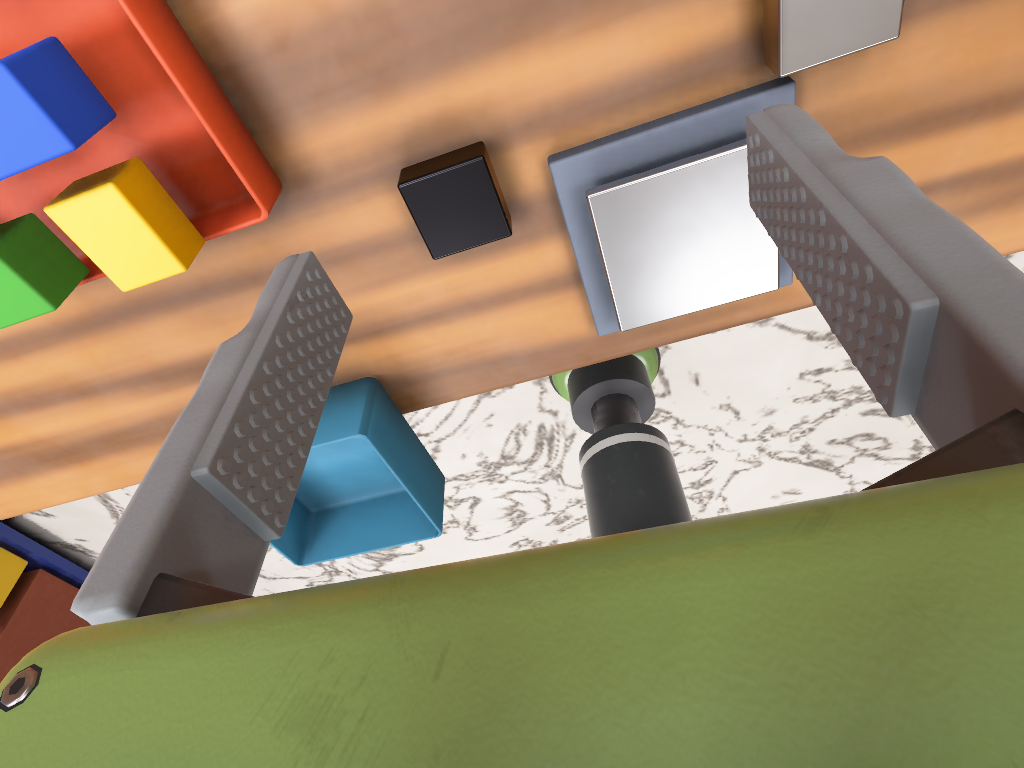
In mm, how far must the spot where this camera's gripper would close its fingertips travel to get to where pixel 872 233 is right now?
77

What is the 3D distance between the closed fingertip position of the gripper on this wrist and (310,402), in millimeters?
65

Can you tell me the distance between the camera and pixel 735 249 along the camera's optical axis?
13.17 inches

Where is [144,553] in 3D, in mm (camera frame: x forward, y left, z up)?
(84, 53, -25)

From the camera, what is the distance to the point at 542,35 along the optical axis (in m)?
0.282

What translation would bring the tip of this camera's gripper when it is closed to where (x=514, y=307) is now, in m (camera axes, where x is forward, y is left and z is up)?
(0.254, 0.001, 0.014)

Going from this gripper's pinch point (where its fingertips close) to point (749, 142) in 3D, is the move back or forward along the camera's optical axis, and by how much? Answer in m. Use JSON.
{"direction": "back", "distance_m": 0.019}

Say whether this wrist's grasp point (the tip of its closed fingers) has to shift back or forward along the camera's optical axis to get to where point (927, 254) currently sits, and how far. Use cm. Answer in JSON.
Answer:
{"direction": "back", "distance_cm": 6.5}

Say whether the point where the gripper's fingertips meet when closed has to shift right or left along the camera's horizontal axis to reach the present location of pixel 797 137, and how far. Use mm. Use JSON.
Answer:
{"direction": "right", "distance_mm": 51}

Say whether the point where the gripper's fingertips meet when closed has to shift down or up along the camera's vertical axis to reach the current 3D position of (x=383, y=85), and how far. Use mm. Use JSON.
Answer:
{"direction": "up", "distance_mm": 114}

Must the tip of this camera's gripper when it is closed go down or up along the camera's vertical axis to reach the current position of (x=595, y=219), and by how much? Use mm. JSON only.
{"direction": "up", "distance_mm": 52}

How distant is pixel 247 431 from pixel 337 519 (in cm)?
45.4

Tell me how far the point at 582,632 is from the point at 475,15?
30.3 cm

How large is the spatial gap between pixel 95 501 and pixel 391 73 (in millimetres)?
2204

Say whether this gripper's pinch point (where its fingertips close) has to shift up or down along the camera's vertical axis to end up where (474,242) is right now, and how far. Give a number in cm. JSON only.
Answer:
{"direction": "up", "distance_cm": 4.4}

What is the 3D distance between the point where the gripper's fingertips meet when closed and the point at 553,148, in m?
0.203

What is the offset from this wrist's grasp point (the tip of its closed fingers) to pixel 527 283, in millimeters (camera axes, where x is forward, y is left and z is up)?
(241, -7, 28)

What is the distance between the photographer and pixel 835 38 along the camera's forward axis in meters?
0.268

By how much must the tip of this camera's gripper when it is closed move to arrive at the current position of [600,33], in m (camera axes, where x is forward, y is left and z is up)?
(0.141, -0.040, 0.133)

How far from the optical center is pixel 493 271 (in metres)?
0.375
